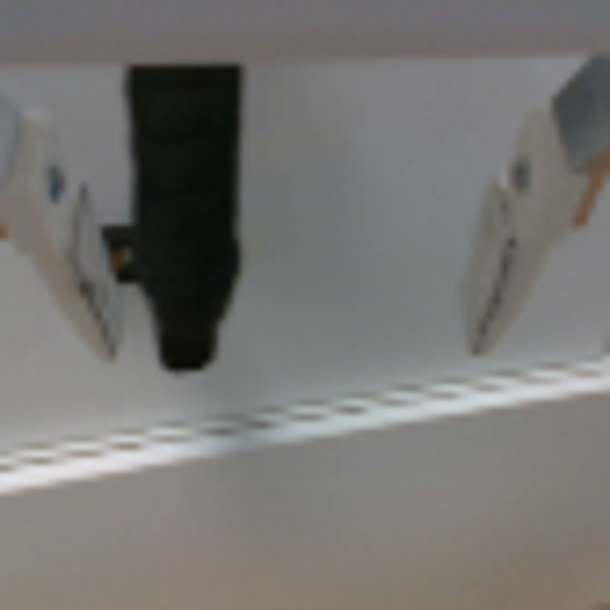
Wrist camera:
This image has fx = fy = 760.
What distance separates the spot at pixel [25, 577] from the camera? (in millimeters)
353 mm.

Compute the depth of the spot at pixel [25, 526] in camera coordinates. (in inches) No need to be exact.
13 in.

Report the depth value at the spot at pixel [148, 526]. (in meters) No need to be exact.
0.36 m.

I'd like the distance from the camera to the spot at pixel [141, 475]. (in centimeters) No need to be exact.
34 cm.

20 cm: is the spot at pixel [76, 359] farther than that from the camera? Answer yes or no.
Yes.

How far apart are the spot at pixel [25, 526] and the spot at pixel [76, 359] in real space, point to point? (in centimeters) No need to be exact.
8 cm.

